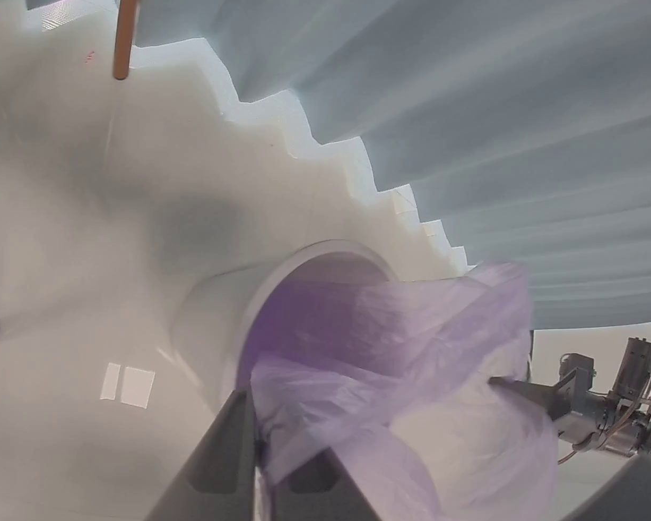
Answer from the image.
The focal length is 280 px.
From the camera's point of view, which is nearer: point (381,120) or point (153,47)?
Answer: Point (153,47)
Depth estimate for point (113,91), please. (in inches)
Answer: 11.3 inches
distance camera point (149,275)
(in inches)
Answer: 12.8 inches
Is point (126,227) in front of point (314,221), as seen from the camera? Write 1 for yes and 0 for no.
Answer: 1
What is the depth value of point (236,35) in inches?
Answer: 13.1 inches
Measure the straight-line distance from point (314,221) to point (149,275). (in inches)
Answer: 12.6 inches
